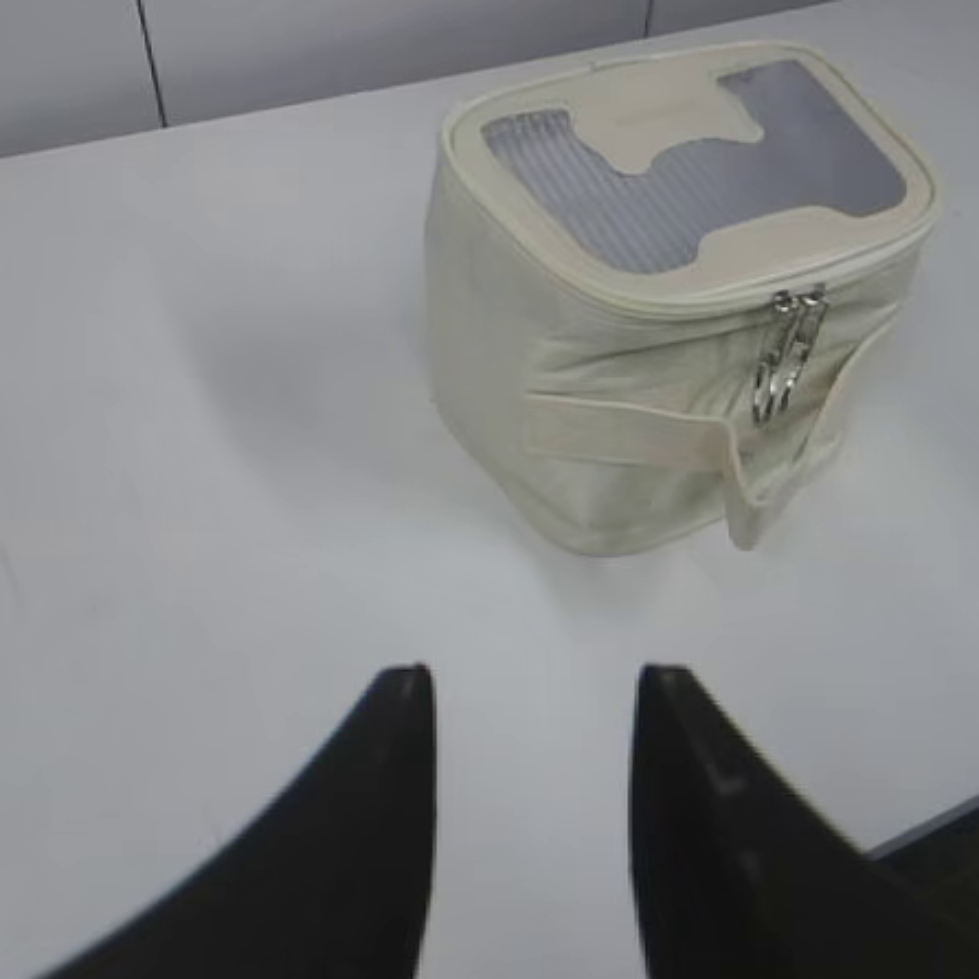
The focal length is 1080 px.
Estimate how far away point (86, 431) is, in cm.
50.1
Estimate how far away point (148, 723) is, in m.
0.395
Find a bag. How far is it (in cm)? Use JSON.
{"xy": [674, 310], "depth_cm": 36.2}
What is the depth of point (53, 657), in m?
0.413
